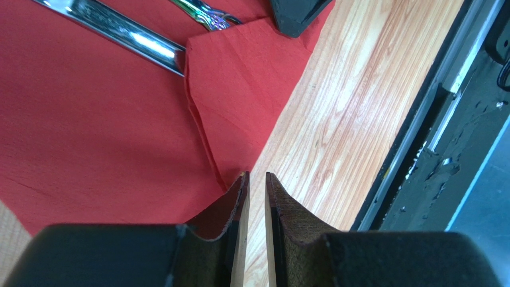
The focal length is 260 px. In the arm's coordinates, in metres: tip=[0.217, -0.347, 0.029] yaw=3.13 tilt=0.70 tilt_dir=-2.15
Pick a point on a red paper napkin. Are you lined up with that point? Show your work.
Red paper napkin: at (130, 142)
Where the gripper would land if it went straight down: (244, 166)
Offset right in the image ≈ -0.063 m
Offset up in the image ≈ 0.024 m
Image right, in the arm's axes = (cos(yaw), sin(yaw)) = (cos(3.13), sin(3.13)) = (-1.000, 0.012)
Image up, in the arm's axes = (-sin(yaw), cos(yaw)) = (-0.012, -1.000)
Move = offset right · image right + offset up · image up = -0.063 · (-1.000, 0.012) + 0.024 · (-0.012, -1.000) = (0.063, -0.025) m
New position = tip + move = (0.217, -0.347) + (0.063, -0.025) = (0.280, -0.372) m
Distance to move = √(0.063² + (-0.025)²) = 0.068 m
Lined up (within 0.02 m)? 0.068 ≥ 0.02, so no
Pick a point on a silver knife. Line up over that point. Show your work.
Silver knife: at (89, 12)
Where the gripper would land if it went straight down: (244, 166)
Offset right in the image ≈ -0.072 m
Offset up in the image ≈ 0.084 m
Image right, in the arm's axes = (cos(yaw), sin(yaw)) = (cos(3.13), sin(3.13)) = (-1.000, 0.012)
Image up, in the arm's axes = (-sin(yaw), cos(yaw)) = (-0.012, -1.000)
Move = offset right · image right + offset up · image up = -0.072 · (-1.000, 0.012) + 0.084 · (-0.012, -1.000) = (0.071, -0.085) m
New position = tip + move = (0.217, -0.347) + (0.071, -0.085) = (0.288, -0.432) m
Distance to move = √(0.071² + (-0.085)²) = 0.111 m
Lined up to begin with (within 0.02 m)? 0.111 ≥ 0.02, so no
